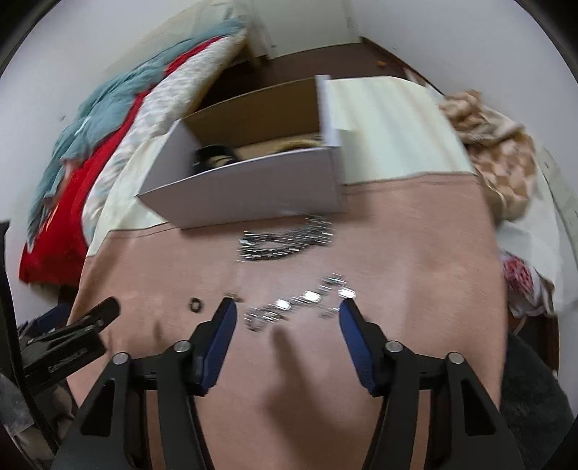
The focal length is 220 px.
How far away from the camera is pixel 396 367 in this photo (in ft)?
0.203

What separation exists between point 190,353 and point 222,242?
141mm

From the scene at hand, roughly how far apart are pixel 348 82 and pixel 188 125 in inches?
9.32

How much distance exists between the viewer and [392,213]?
0.165m

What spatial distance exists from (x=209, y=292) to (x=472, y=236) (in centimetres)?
23.0

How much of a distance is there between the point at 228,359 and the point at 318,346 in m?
0.072

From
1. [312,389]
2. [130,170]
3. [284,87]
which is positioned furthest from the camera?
[130,170]

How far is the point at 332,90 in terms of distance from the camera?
264 millimetres

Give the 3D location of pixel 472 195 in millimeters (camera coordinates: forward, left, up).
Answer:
(147, -169, 46)

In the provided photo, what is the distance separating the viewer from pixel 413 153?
0.598 ft

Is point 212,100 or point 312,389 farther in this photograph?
point 212,100

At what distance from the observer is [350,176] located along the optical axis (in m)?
0.192

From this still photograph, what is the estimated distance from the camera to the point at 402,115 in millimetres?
204

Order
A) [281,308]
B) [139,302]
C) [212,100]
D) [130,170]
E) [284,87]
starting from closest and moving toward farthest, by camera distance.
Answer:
[281,308], [284,87], [139,302], [130,170], [212,100]

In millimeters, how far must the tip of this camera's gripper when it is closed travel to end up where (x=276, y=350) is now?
44

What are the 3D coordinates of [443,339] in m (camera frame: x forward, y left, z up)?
(0.115, -0.107, -0.064)

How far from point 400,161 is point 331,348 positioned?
176mm

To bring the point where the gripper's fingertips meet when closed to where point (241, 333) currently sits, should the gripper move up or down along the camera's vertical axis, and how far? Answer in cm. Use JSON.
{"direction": "down", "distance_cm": 3.1}

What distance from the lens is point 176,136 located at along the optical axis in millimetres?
212

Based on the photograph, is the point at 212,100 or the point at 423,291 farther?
the point at 212,100

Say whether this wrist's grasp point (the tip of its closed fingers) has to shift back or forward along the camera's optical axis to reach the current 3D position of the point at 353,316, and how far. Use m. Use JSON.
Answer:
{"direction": "back", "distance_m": 0.033}

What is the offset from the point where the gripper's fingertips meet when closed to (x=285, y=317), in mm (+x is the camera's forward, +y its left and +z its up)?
(27, 3, -16)

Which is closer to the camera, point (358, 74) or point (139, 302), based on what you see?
point (139, 302)

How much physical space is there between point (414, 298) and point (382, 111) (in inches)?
8.58

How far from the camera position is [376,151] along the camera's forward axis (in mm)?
196

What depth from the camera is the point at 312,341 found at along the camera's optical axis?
0.144m

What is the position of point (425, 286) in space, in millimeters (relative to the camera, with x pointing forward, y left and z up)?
(135, -98, -29)
